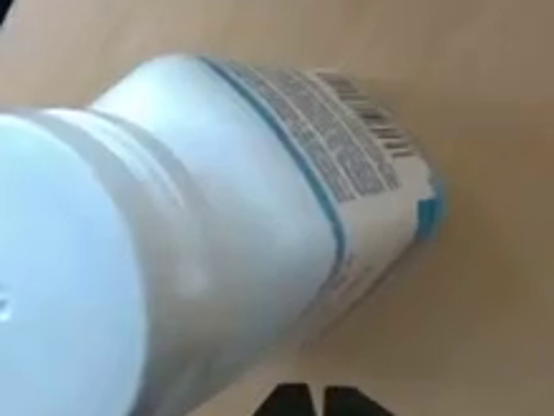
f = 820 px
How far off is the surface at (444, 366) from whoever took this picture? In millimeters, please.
Around 150 mm.

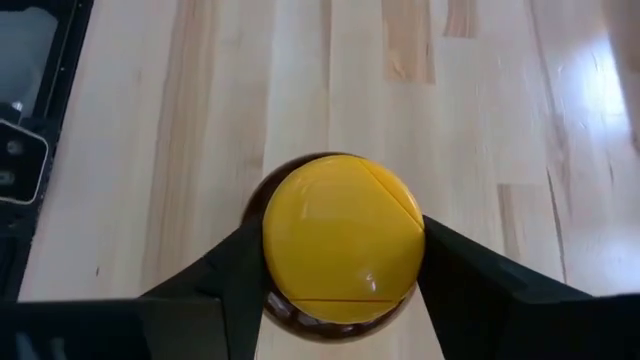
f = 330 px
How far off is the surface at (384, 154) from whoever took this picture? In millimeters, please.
Around 242 mm.

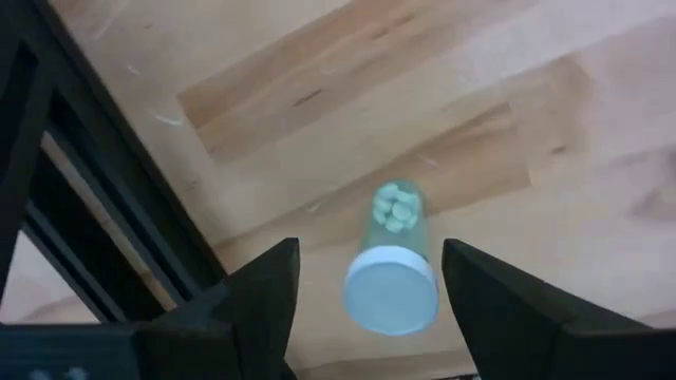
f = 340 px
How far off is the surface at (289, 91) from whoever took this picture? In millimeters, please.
Around 143 mm.

